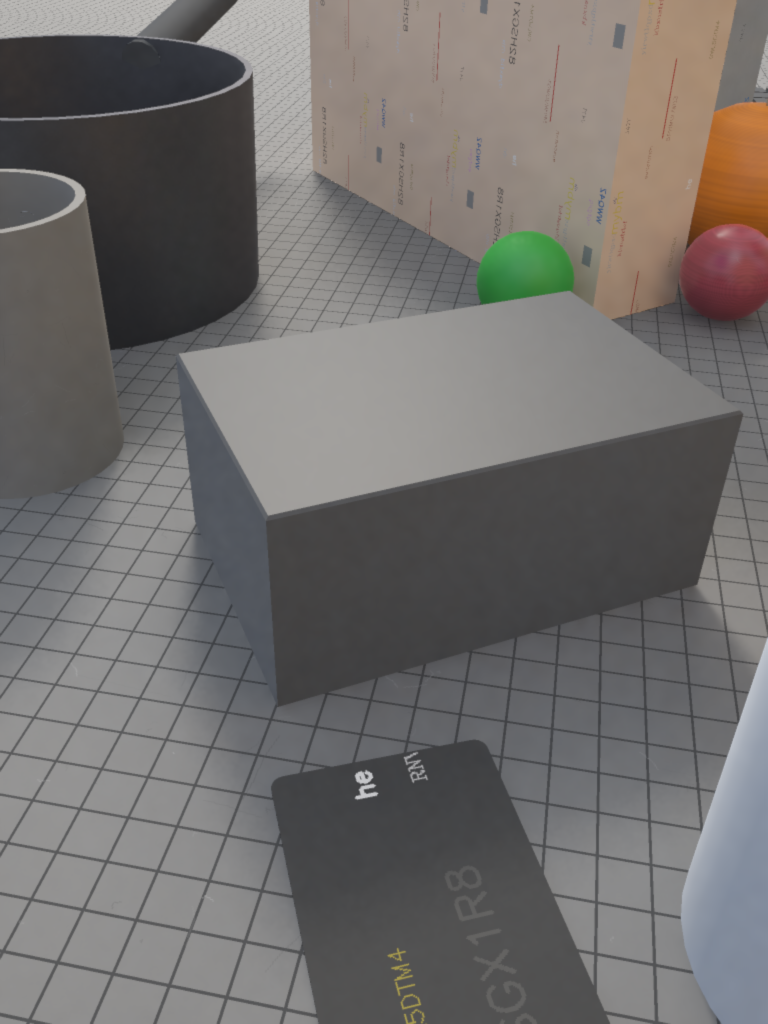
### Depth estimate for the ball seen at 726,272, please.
42.2 cm

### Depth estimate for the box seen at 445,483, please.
23.0 cm

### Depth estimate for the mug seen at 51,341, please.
30.1 cm

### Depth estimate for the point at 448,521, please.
23.7 cm

